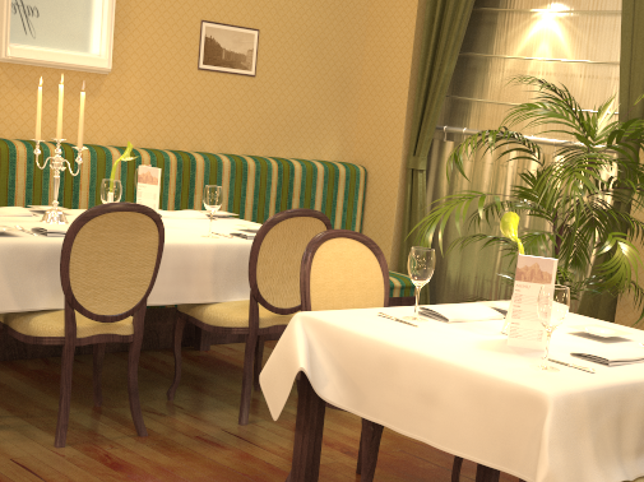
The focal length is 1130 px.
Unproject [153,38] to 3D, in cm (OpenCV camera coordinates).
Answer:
(-98, -118, 685)

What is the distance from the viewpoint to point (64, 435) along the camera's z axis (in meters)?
4.39

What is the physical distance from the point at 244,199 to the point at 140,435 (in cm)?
283

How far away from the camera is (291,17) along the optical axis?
748 cm

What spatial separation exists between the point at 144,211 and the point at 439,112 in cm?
347

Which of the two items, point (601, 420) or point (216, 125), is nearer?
point (601, 420)

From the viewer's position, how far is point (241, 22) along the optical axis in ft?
23.7

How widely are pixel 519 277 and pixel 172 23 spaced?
4.16 meters

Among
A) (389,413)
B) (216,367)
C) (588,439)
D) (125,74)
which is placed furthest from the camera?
(125,74)

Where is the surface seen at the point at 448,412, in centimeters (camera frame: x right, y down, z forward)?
(34, 46, 301)

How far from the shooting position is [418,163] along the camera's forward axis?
297 inches

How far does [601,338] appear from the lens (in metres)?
3.58

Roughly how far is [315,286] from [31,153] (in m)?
2.77

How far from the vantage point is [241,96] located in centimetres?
732

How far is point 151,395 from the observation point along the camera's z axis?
524cm

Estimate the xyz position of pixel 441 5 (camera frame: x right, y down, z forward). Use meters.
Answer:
(0.77, -1.50, 7.36)

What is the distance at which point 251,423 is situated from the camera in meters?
4.93

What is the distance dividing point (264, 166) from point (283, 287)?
2448 millimetres

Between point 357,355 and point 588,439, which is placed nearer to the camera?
point 588,439

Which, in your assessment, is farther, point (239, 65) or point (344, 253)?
point (239, 65)

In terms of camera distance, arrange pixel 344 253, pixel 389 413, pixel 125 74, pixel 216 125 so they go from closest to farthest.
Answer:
pixel 389 413
pixel 344 253
pixel 125 74
pixel 216 125

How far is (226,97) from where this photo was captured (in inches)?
285

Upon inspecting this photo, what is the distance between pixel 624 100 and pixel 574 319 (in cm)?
277
